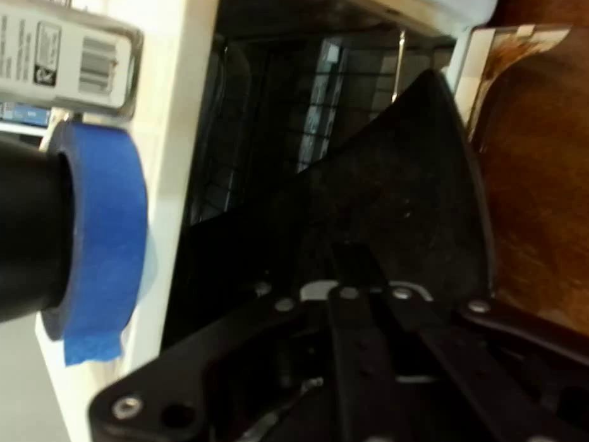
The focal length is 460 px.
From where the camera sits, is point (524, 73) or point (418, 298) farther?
point (524, 73)

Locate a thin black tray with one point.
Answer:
[404, 186]

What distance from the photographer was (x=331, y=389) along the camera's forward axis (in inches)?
3.52

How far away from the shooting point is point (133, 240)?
186mm

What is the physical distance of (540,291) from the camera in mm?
265

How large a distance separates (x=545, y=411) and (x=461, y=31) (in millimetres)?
243

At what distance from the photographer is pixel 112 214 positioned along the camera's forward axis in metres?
0.18

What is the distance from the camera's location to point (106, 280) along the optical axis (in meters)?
0.18

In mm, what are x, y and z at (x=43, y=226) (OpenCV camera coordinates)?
(-103, 2, 183)

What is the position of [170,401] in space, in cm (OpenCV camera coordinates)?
(-2.3, 3.4, 8.5)

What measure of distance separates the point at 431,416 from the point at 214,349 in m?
0.04

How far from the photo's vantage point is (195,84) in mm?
185

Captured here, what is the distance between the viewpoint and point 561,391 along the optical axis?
10.5 centimetres

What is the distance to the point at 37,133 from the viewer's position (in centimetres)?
160.9

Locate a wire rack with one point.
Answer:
[353, 78]

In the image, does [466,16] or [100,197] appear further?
[466,16]

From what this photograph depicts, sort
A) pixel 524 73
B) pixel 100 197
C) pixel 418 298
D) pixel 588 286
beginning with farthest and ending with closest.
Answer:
pixel 524 73, pixel 588 286, pixel 100 197, pixel 418 298

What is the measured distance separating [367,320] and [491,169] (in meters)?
0.21
